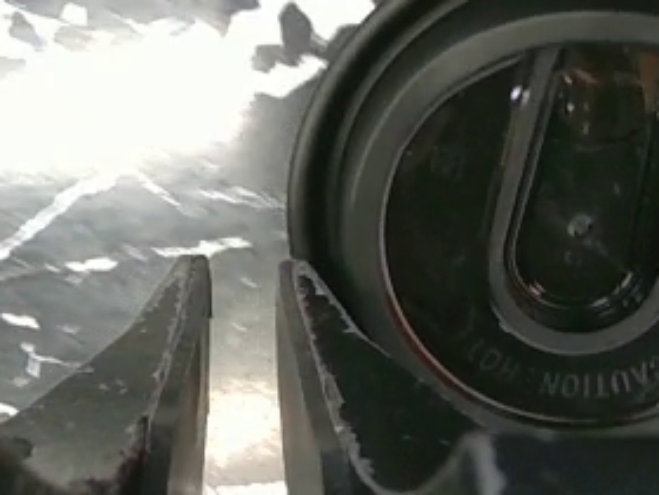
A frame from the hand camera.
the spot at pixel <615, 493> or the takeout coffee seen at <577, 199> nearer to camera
spot at pixel <615, 493>

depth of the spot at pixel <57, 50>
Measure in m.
0.236

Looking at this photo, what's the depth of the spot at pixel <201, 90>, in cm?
23.9

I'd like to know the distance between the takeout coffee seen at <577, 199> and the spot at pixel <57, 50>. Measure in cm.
13.9

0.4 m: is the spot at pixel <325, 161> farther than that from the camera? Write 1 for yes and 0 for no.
0

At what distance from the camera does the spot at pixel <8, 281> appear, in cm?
25.6

